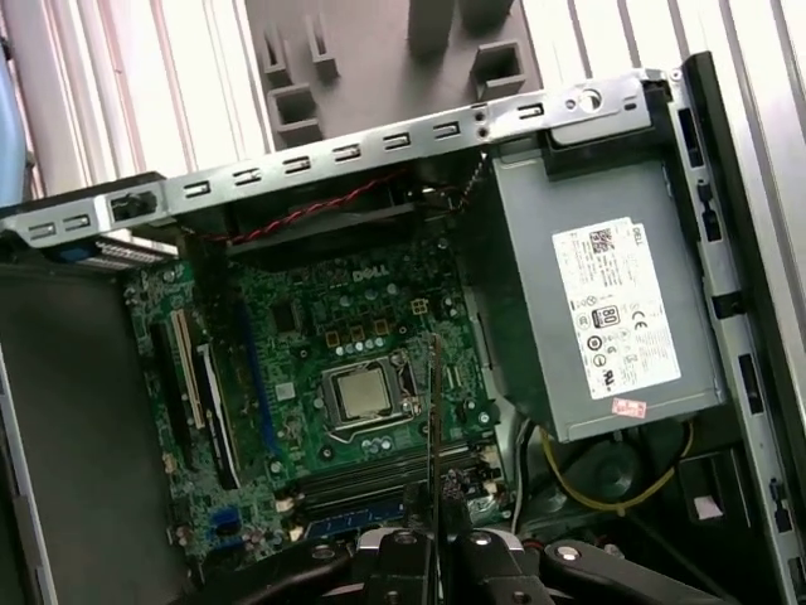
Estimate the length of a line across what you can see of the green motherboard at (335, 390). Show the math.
True size ≈ 24.1 cm
Opposite edges: (157, 422), (479, 366)
Size in pixels = √((479 - 157)² + (422 - 366)²) = 327 px
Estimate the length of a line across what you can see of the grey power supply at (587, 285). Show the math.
True size ≈ 11.6 cm
Opposite edges: (564, 181), (620, 428)
Size in pixels = √((620 - 564)² + (428 - 181)²) = 253 px
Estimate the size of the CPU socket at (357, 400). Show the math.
True size ≈ 6.6 cm
Opposite edges: (326, 408), (414, 386)
Size in pixels = √((414 - 326)² + (408 - 386)²) = 91 px
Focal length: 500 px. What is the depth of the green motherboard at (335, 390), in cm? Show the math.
Depth = focal length · true size / size in pixels = 500 · 24.1 / 327 = 36.9 cm
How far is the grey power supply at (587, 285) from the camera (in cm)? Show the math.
Depth = focal length · true size / size in pixels = 500 · 11.6 / 253 = 22.9 cm
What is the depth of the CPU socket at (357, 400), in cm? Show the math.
Depth = focal length · true size / size in pixels = 500 · 6.6 / 91 = 36.3 cm
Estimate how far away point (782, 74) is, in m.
0.387
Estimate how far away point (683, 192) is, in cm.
22.2
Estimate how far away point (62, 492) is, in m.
0.246
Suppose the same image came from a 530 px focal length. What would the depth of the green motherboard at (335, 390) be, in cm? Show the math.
Depth = focal length · true size / size in pixels = 530 · 24.1 / 327 = 39.1 cm
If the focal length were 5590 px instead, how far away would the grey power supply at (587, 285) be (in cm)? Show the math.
Depth = focal length · true size / size in pixels = 5590 · 11.6 / 253 = 256.3 cm
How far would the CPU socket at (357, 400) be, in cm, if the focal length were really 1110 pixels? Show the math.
Depth = focal length · true size / size in pixels = 1110 · 6.6 / 91 = 80.5 cm
